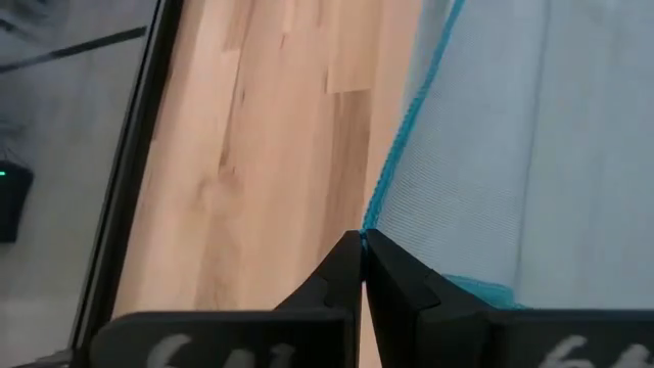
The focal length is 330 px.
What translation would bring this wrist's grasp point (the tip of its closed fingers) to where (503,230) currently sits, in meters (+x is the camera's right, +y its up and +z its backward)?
(0.082, -0.004, -0.066)

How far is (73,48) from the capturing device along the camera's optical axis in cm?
216.8

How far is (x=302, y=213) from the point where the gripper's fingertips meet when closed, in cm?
12.6

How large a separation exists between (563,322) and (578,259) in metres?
0.163

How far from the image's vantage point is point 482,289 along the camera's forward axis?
17.0cm

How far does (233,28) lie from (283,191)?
17.4cm

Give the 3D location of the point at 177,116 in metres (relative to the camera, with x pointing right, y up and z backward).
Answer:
(-0.145, 0.068, -0.312)

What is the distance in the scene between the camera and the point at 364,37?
244 millimetres

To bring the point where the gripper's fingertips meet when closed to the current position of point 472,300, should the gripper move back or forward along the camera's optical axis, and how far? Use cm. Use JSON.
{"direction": "back", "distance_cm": 4.8}

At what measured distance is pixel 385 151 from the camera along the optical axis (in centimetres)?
21.7

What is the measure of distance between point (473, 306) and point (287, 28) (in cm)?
27.6

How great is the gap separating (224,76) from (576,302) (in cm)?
30.0

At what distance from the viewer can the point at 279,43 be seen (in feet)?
0.914

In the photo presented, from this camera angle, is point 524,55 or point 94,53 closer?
point 524,55

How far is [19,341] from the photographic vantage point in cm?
162.9

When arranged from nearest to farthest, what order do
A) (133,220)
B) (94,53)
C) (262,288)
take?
1. (262,288)
2. (133,220)
3. (94,53)

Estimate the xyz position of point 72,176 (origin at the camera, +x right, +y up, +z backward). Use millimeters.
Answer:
(-1417, 61, -1799)

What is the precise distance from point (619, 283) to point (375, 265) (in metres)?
0.144

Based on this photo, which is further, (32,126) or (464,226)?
(32,126)

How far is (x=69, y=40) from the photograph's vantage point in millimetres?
2230

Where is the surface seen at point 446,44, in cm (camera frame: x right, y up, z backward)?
(7.2, 8.8, -20.3)

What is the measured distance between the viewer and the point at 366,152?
0.222 m

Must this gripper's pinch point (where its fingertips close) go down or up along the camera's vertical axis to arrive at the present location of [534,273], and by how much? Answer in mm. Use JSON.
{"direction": "down", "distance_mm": 25}

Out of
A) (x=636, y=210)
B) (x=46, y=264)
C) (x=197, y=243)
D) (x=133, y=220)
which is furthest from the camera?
(x=46, y=264)

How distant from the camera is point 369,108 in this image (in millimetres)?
229

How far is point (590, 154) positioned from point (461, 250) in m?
0.083

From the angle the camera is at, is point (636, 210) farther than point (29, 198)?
No
